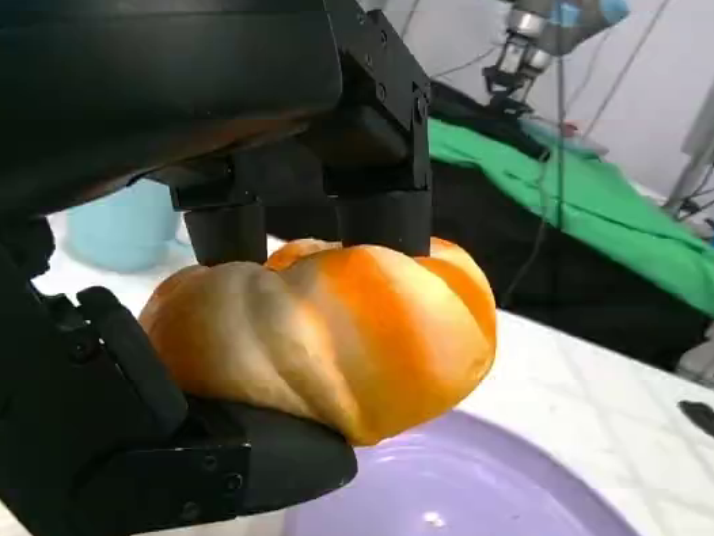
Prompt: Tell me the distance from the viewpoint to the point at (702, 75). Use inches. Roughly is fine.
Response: 73 inches

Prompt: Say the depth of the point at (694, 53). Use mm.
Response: 1838 millimeters

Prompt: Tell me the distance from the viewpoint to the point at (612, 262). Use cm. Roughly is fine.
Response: 72 centimeters

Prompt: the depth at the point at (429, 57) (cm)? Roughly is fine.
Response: 201 centimeters

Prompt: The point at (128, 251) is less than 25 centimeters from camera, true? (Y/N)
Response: N

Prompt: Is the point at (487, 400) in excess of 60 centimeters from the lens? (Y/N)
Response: N

